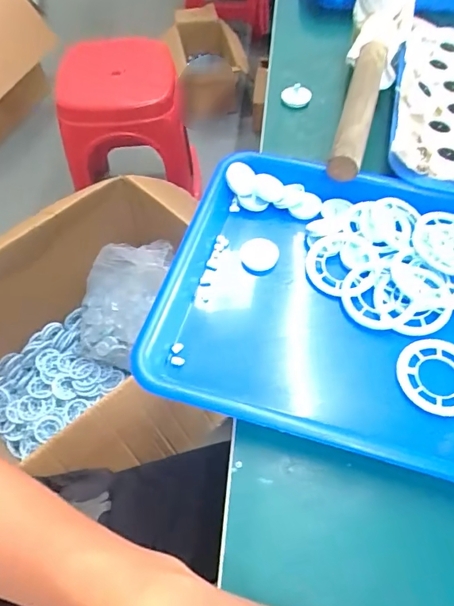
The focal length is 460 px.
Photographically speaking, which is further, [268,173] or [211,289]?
[268,173]

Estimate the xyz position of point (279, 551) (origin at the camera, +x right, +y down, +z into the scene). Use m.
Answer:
(0.032, 0.152, 0.282)

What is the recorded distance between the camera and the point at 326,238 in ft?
1.282

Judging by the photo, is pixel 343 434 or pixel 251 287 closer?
pixel 343 434

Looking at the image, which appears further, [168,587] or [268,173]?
[268,173]

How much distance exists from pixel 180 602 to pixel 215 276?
0.777 ft

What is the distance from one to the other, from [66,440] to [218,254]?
42.7cm

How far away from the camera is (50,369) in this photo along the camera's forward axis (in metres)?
1.035

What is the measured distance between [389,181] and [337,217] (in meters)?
0.057

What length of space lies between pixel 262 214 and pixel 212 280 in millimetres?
83

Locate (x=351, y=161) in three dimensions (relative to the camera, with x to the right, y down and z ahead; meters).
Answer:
(0.104, -0.118, 0.384)

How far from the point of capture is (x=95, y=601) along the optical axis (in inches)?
9.14

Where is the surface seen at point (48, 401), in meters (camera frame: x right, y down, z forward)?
(-0.389, 0.214, 1.003)

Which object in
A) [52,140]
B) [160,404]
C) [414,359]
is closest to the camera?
[414,359]

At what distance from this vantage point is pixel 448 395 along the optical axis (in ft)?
1.070

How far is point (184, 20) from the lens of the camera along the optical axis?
1717 millimetres

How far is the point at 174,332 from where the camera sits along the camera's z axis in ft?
1.165

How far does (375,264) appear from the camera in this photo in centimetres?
37.8

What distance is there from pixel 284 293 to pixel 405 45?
35.9cm

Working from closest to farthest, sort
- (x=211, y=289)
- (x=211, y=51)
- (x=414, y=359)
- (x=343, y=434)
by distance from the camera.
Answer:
(x=343, y=434) → (x=414, y=359) → (x=211, y=289) → (x=211, y=51)

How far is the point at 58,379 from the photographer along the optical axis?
40.26 inches

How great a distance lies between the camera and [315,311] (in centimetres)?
37.0

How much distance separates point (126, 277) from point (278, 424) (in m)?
0.618
